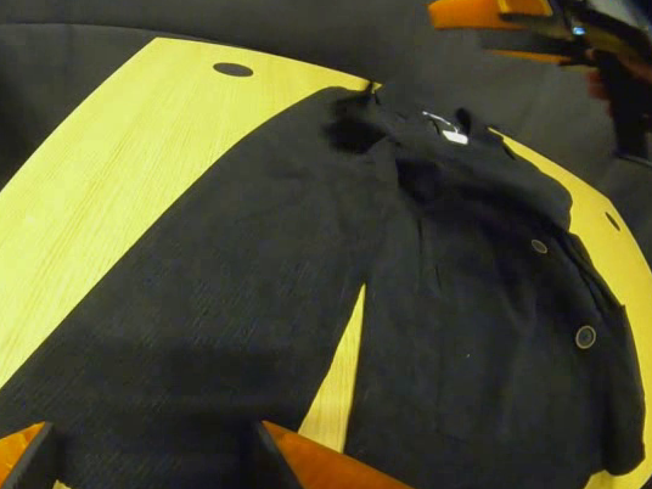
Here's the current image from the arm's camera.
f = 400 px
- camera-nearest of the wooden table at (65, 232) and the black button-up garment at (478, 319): The wooden table.
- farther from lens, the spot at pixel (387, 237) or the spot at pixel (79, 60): The spot at pixel (79, 60).
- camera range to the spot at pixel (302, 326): 20 centimetres.
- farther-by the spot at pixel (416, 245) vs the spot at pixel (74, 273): 12 centimetres.
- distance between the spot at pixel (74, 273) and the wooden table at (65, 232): 3 centimetres.
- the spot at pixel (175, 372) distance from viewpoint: 15 centimetres.
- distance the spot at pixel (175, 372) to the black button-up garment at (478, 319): 21 centimetres.
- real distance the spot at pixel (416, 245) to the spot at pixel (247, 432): 20 centimetres.
